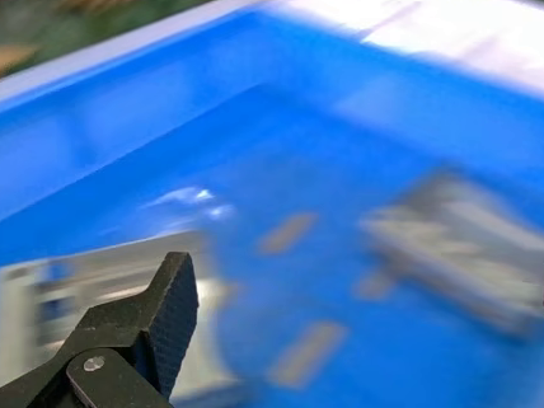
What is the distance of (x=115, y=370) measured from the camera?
0.352 ft

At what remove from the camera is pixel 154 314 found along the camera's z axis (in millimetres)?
127

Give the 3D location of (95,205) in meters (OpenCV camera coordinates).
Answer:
(-0.134, 0.002, 0.443)

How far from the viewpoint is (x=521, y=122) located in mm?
380

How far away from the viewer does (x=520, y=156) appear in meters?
0.395

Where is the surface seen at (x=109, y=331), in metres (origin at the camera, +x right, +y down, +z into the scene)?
(-0.035, 0.028, 0.122)

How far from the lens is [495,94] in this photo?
1.271ft

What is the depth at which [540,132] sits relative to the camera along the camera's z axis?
37.2 centimetres

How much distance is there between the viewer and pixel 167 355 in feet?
0.432

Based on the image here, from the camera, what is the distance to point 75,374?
0.352ft

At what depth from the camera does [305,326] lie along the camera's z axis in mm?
341
